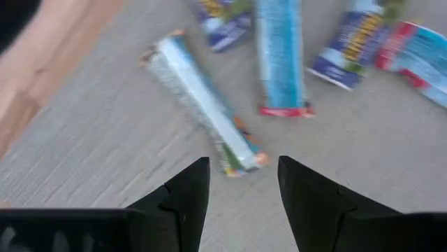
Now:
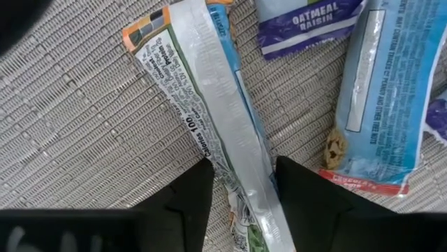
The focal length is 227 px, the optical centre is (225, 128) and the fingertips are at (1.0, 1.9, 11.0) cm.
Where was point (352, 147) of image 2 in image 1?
[269, 90]
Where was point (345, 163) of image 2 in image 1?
[270, 100]
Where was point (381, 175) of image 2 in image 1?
[290, 103]
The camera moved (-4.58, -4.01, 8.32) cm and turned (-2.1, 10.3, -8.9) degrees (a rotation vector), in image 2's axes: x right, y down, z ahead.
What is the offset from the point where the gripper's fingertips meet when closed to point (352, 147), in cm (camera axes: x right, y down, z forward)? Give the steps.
In image 1: (269, 90)
Lens distortion: small
Corrected for the turn = (269, 90) rotated by (2.1, -10.3, 8.9) degrees = (234, 86)
Disparity in x = 234 − 352 = -118 px
Pixels from centre = 234 − 225 = 9 px
Depth = (focal length × move right − pixels from centre × move ahead) / disparity = (227 × (-4.58) − 9 × 8.32) / (-118) = (-1039.66 − 74.88) / (-118) = -1114.54 / (-118) = 9.4 cm
Right of the camera = (x − centre x) × depth / focal length = (352 − 225) × 9.4 / 227 = 5.3 cm
Down from the camera = (y − centre y) × depth / focal length = (147 − 128) × 9.4 / 227 = 0.8 cm
From the fingertips = (right, down, depth) − fingertips = (5.3, 0.8, 9.4) − (1.0, 1.9, 11.0) = (4.3, -1.1, -1.6) cm
Is that point where the fingertips would close? maybe
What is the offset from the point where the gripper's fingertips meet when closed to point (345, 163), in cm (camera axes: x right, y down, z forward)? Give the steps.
In image 1: (270, 100)
Lens distortion: small
Corrected for the turn = (270, 100) rotated by (2.1, -10.3, 8.9) degrees = (233, 96)
Disparity in x = 233 − 345 = -112 px
Pixels from centre = 233 − 225 = 8 px
Depth = (focal length × move right − pixels from centre × move ahead) / disparity = (227 × (-4.58) − 8 × 8.32) / (-112) = (-1039.66 − 66.56) / (-112) = -1106.22 / (-112) = 9.9 cm
Right of the camera = (x − centre x) × depth / focal length = (345 − 225) × 9.9 / 227 = 5.2 cm
Down from the camera = (y − centre y) × depth / focal length = (163 − 128) × 9.9 / 227 = 1.5 cm
From the fingertips = (right, down, depth) − fingertips = (5.2, 1.5, 9.9) − (1.0, 1.9, 11.0) = (4.2, -0.4, -1.1) cm
Is that point where the fingertips would close? maybe
